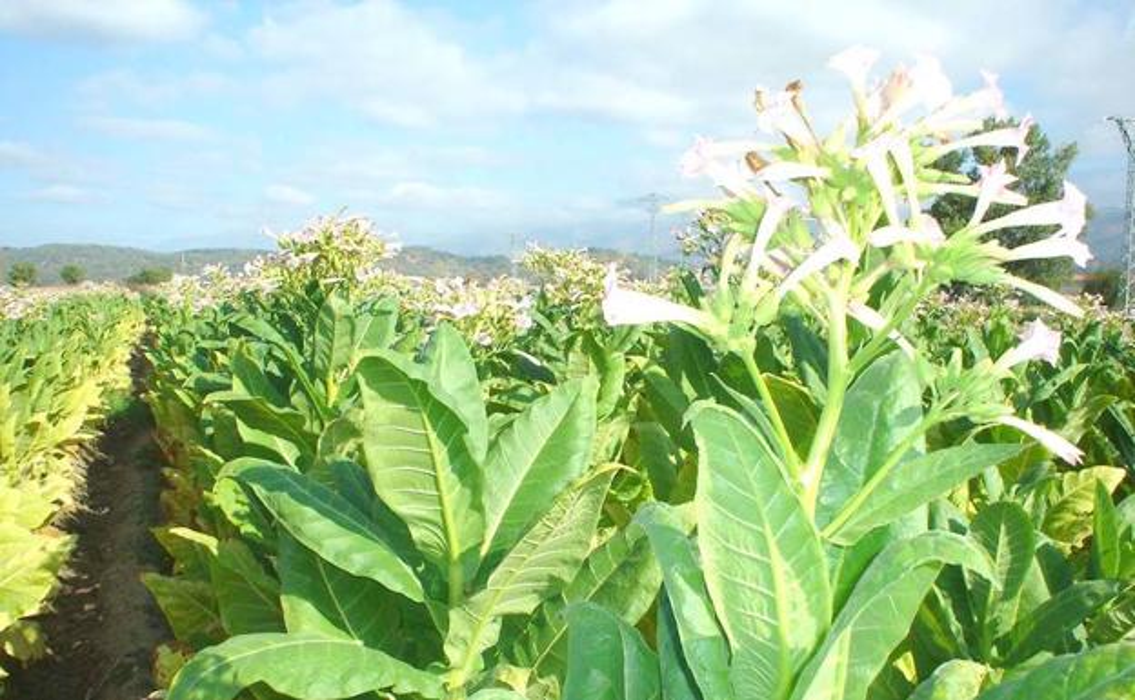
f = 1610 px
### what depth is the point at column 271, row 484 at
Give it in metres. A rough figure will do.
The point at column 271, row 484 sits about 0.94 m away.

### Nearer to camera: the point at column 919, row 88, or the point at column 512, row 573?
The point at column 919, row 88 is nearer.

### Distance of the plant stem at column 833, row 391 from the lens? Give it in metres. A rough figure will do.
It's about 0.77 m away.

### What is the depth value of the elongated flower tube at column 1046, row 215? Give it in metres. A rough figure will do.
0.80 m, roughly.

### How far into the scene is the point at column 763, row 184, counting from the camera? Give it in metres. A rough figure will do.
The point at column 763, row 184 sits about 0.76 m away.

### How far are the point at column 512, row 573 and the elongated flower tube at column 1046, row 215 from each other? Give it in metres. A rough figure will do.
Approximately 0.36 m.

